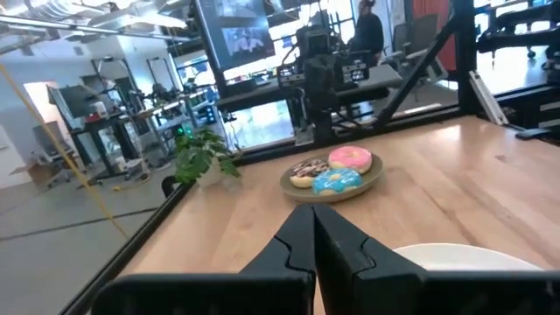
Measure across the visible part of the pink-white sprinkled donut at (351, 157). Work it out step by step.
Physical size ≈ 7.9 cm
Edges: (329, 154), (371, 162)
Size in the image = √((371 - 329)² + (162 - 154)²) = 43 px
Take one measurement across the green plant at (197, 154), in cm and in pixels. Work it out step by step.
Physical size ≈ 12.1 cm
Edges: (176, 157), (230, 151)
Size in the image = √((230 - 176)² + (157 - 151)²) = 54 px
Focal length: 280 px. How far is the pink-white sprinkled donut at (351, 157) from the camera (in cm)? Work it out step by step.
Distance from the camera = focal length · physical size / size in the image = 280 · 7.9 / 43 = 51.4 cm
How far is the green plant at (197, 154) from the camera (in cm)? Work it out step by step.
Distance from the camera = focal length · physical size / size in the image = 280 · 12.1 / 54 = 62.7 cm
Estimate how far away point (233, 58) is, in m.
1.157
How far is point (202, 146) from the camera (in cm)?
64.8
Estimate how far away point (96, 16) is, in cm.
363.1
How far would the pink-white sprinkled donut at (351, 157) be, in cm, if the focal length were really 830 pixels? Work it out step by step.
Distance from the camera = focal length · physical size / size in the image = 830 · 7.9 / 43 = 152.5 cm
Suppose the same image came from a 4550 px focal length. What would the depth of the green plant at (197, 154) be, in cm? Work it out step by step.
Distance from the camera = focal length · physical size / size in the image = 4550 · 12.1 / 54 = 1019.5 cm
